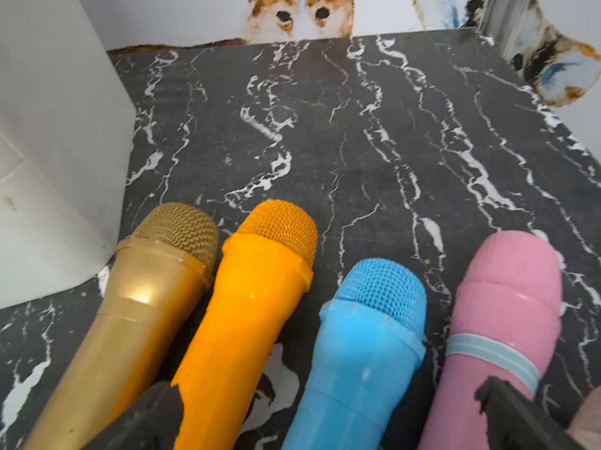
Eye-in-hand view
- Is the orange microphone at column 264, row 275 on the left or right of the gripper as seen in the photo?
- Left.
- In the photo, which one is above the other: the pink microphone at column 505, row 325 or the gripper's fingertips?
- In the photo, the pink microphone at column 505, row 325 is above the gripper's fingertips.
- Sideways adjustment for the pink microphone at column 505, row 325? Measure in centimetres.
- Something like 7cm right.
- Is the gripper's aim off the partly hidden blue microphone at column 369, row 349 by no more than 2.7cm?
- Yes.
